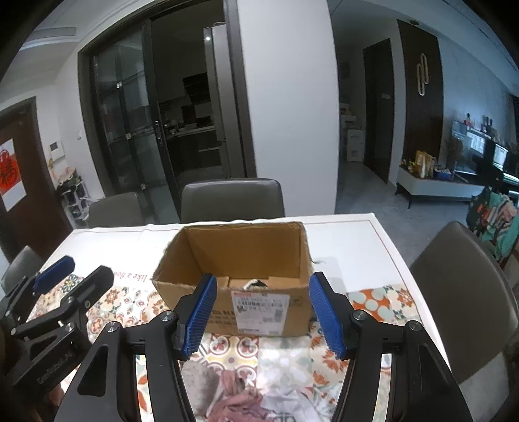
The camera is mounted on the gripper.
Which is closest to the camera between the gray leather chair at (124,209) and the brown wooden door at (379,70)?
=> gray leather chair
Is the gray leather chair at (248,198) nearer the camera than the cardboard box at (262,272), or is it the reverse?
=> cardboard box
